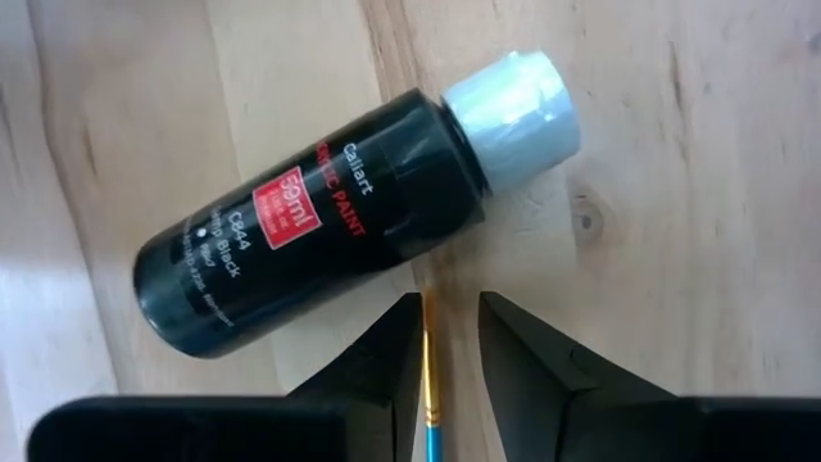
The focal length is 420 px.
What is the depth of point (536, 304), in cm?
11.0
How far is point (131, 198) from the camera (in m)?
0.12
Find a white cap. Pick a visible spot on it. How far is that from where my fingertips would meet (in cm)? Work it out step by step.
Where the fingertips would meet: pixel (452, 308), depth ≈ 11.0 cm
White cap: pixel (508, 103), depth ≈ 8.2 cm
Ahead = object depth - fingertip depth = 8.2 - 11.0 = -2.8 cm
Right of the fingertips ≈ 0.9 cm
Down from the fingertips ≈ -4.5 cm
Distance = √(ahead² + right² + down²) = √((-2.8)² + 0.9² + (-4.5)²) = 5.4 cm
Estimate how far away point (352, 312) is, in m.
0.12
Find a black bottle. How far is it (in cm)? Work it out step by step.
Pixel: (375, 194)
Opposite edges: (148, 320), (565, 89)
Apparent size = √((565 - 148)² + (320 - 89)²) = 477 px
Real size ≈ 9.7 cm
Depth = focal length × real size / apparent size = 420 × 9.7 / 477 = 8.5 cm
